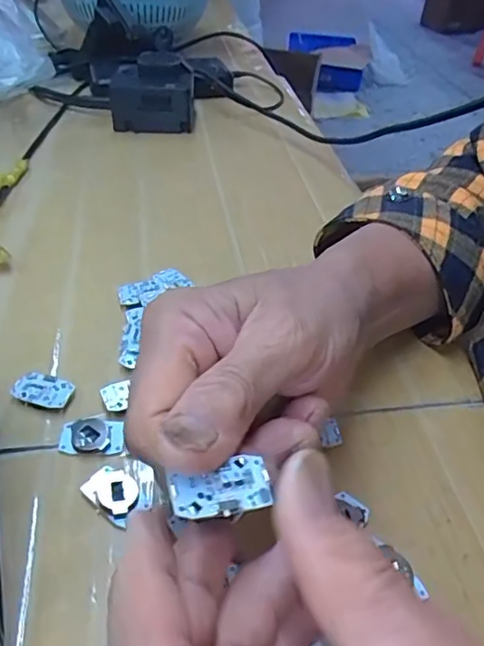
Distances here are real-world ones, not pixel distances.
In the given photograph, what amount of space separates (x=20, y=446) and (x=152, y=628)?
16.9cm

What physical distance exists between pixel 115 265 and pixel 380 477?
0.225m

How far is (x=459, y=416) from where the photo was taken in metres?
0.296

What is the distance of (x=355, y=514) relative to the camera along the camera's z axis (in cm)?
24.4

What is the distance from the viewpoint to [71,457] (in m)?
0.260

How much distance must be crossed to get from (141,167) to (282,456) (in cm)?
37.3

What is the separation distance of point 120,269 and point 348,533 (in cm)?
28.3

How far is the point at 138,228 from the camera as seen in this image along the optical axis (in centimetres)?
41.8

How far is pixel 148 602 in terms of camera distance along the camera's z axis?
126mm

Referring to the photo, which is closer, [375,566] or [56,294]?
[375,566]

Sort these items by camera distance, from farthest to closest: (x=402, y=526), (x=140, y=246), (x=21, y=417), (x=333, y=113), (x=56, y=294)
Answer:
(x=333, y=113)
(x=140, y=246)
(x=56, y=294)
(x=21, y=417)
(x=402, y=526)

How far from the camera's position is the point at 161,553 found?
14.0 cm

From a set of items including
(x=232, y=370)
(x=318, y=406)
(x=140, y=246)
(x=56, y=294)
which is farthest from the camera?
(x=140, y=246)

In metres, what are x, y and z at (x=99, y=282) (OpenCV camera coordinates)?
(-0.096, -0.027, 0.370)

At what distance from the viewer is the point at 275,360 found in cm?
18.6

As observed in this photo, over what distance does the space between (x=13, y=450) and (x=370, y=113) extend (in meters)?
2.641

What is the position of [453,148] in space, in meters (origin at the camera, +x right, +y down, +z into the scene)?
(0.150, -0.124, 0.394)

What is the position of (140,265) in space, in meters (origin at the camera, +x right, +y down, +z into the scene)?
(-0.071, -0.040, 0.388)

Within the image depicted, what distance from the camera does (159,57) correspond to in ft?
1.718

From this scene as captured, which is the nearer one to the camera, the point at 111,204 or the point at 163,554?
the point at 163,554

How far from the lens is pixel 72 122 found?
1.759 feet

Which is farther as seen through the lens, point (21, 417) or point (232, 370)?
point (21, 417)
